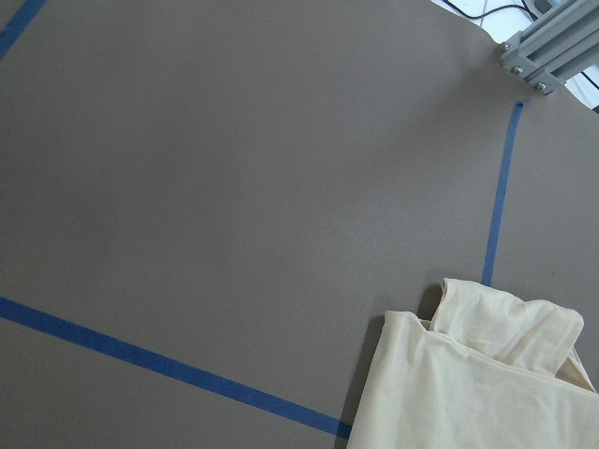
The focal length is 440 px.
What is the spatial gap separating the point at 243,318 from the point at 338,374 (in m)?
0.08

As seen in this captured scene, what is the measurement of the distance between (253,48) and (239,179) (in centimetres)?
11.1

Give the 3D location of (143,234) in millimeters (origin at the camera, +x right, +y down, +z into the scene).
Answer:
(-99, 5, 275)

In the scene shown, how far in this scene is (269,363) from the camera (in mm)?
284

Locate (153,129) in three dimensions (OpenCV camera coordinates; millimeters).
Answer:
(-99, -66, 295)

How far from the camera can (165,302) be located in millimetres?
270

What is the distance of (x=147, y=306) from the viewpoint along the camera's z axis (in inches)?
10.45

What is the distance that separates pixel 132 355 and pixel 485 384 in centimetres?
25.9

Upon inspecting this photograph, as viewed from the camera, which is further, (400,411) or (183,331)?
(400,411)

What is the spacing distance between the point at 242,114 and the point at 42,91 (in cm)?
13.0

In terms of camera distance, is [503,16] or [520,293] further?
[503,16]

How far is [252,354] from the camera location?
28.1cm

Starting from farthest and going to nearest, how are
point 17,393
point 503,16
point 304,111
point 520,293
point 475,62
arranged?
point 503,16
point 475,62
point 520,293
point 304,111
point 17,393

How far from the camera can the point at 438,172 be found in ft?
1.24

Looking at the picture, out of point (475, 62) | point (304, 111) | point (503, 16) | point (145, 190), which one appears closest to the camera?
point (145, 190)

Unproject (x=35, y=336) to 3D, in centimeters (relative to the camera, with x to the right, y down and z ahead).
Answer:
(-14.7, 6.1, 24.0)

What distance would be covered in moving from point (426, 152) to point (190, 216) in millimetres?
211

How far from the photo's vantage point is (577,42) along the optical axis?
39.8 centimetres

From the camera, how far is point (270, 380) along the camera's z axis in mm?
281

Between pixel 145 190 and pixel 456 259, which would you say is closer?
pixel 145 190

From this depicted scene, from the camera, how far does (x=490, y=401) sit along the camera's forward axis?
1.084 ft

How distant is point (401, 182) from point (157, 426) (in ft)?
0.82

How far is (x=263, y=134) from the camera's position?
0.32 metres
